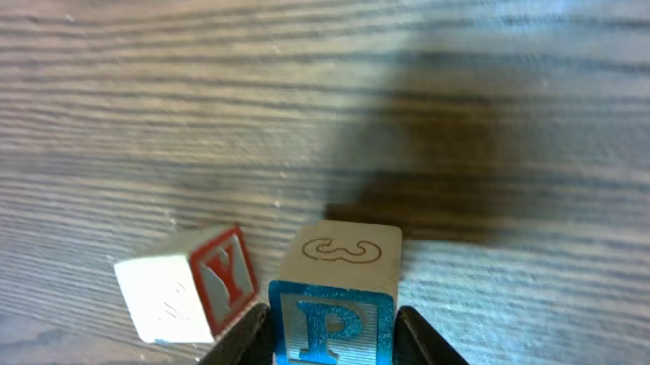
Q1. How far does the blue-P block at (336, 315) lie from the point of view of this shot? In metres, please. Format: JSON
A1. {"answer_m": 0.088}

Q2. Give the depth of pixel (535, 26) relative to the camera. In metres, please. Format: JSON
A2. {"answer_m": 0.094}

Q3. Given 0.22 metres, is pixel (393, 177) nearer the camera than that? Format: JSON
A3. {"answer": true}

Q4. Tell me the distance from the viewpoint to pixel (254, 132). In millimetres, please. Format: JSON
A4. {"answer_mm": 128}

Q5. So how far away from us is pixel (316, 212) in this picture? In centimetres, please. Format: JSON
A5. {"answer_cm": 12.8}

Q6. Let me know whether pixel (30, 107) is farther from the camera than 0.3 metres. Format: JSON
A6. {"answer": false}

